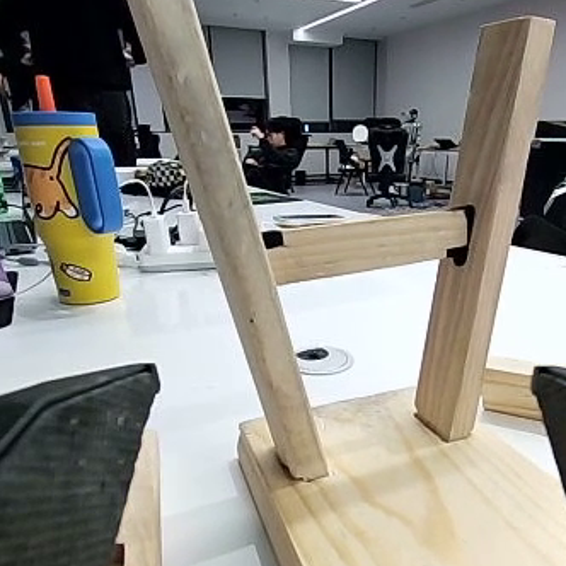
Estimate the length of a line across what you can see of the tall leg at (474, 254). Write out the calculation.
Physical size ≈ 20.4 cm
Opposite edges: (439, 435), (520, 18)
Apparent size = √((520 − 439)² + (435 − 18)²) = 425 px
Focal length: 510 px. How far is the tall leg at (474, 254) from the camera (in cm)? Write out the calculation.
Distance = focal length × physical size / apparent size = 510 × 20.4 / 425 = 24.5 cm
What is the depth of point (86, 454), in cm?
7.0
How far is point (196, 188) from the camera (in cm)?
19.9
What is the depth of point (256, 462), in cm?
26.4
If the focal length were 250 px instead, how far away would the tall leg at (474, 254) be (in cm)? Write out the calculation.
Distance = focal length × physical size / apparent size = 250 × 20.4 / 425 = 12.0 cm
